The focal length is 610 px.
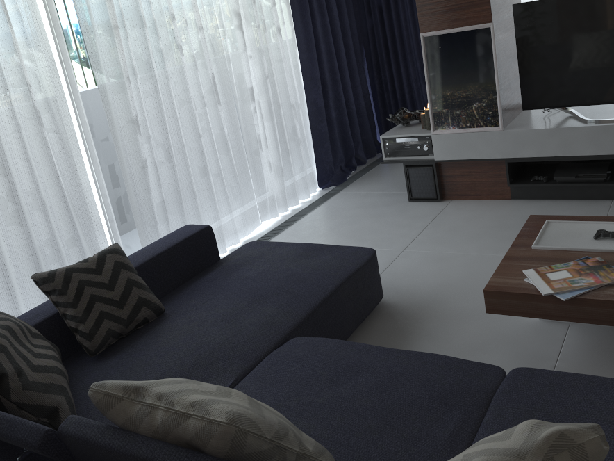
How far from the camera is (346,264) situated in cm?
294

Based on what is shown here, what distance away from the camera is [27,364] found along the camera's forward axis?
199 centimetres

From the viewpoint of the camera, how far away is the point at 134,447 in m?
1.44

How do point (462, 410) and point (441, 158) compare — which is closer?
point (462, 410)

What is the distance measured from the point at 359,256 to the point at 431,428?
53.1 inches

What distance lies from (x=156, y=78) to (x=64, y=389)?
2.13 meters

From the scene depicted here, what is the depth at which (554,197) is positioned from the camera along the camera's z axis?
4036 mm

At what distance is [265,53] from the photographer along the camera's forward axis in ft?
15.1

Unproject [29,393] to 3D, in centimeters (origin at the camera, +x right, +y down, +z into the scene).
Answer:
(-84, 49, 193)

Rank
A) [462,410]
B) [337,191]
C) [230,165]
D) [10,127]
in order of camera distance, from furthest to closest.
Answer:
[337,191], [230,165], [10,127], [462,410]

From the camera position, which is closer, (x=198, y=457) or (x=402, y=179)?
(x=198, y=457)

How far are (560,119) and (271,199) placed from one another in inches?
84.5

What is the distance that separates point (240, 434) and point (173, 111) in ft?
9.30

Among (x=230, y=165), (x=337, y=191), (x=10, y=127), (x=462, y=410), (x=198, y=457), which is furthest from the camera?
(x=337, y=191)

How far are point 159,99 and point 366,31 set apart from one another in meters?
2.81

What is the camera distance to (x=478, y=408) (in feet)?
5.91

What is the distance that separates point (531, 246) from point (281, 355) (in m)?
1.17

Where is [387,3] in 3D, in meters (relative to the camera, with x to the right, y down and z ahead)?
(0.76, -2.12, 5.57)

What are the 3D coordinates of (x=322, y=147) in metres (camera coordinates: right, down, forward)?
(0.14, -0.71, 5.27)

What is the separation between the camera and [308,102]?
16.7 feet

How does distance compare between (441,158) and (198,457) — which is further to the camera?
(441,158)

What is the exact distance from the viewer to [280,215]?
4.85 m

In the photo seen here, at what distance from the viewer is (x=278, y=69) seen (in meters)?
4.74
